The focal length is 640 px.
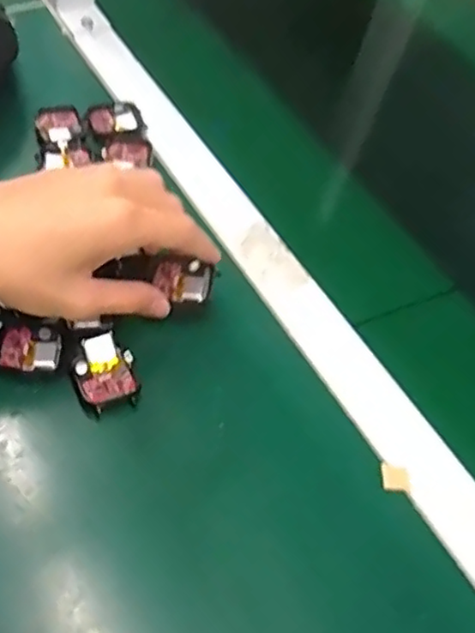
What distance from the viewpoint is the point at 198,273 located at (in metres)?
0.43

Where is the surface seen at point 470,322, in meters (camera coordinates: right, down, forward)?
(0.312, 0.019, 0.981)

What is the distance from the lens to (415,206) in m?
1.58

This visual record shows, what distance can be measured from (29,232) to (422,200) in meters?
1.36

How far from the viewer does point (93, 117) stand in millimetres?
533

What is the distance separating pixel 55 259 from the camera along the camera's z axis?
0.34 metres

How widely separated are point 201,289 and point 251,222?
0.310 feet

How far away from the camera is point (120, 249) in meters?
0.36

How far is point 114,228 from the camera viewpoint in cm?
34.6

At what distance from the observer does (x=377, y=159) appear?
1592 mm

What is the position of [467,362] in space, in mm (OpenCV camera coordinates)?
(309, 74, 973)

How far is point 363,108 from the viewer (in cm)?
98.2

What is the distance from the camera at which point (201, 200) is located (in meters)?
0.49

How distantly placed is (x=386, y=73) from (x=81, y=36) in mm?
480

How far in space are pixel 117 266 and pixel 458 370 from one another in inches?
26.77

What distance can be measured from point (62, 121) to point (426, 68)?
1.18m

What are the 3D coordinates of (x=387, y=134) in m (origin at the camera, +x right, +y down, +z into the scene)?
(0.309, -0.388, 1.586)
